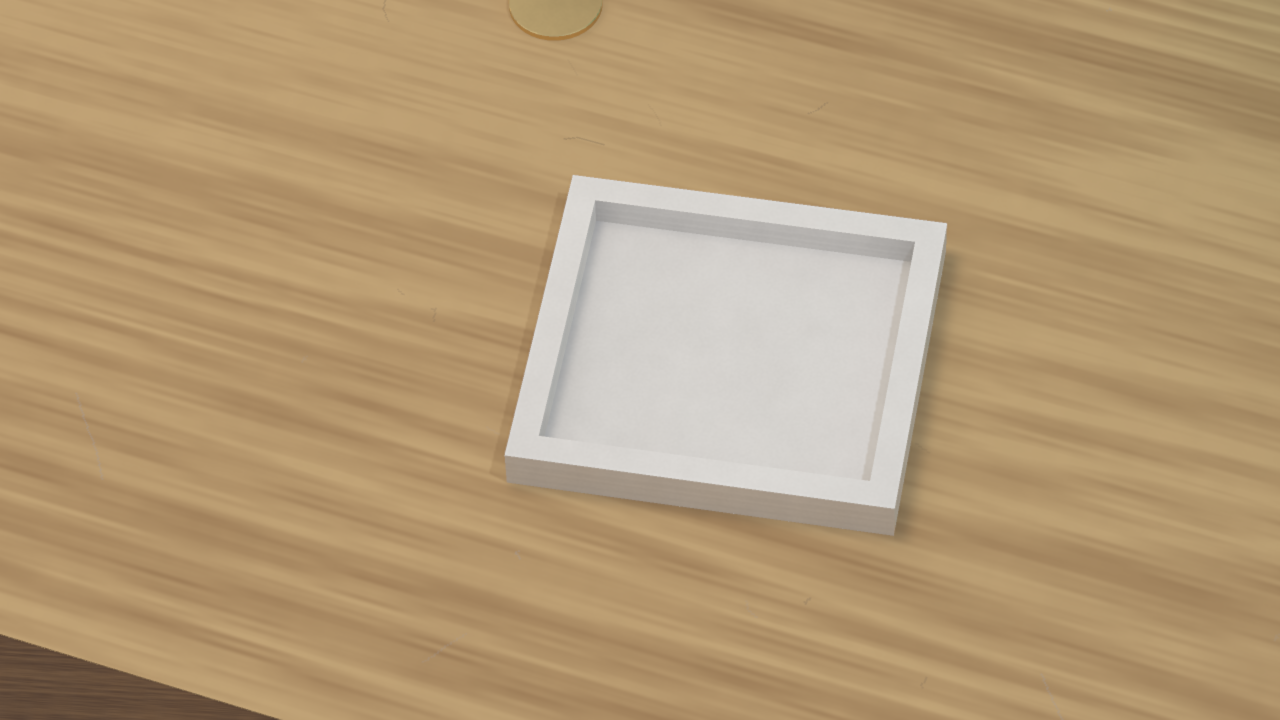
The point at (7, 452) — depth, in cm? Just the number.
113.3

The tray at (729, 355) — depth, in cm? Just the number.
114.0

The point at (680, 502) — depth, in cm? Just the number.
111.7

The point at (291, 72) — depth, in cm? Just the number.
119.9

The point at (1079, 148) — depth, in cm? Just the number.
117.9

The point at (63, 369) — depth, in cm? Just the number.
114.7

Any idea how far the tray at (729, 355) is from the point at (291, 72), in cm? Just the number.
14.2

